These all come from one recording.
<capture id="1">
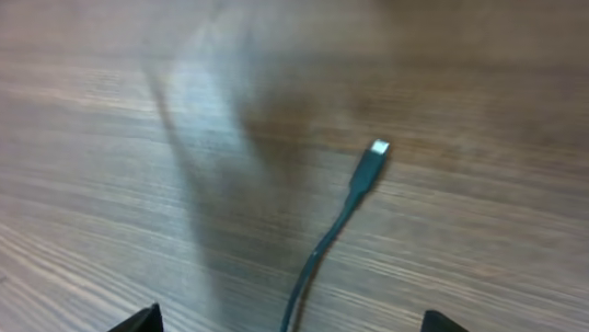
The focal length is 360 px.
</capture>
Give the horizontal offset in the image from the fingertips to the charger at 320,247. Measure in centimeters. 1.6 centimeters to the right
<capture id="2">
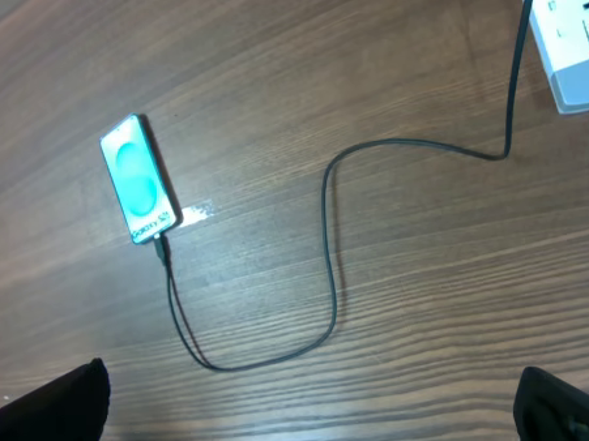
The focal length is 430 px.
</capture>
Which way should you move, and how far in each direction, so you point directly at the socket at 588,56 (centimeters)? 20.4 centimeters to the right; 6.0 centimeters up
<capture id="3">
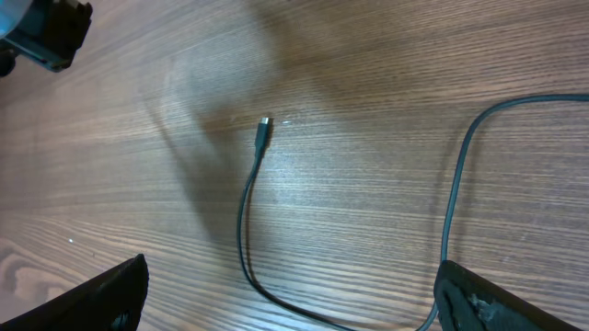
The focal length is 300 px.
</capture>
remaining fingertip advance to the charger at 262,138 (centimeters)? 20.5 centimeters
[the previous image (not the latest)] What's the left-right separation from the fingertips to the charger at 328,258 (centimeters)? 1.4 centimeters to the right
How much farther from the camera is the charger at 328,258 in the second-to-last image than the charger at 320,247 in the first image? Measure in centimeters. 20.8 centimeters
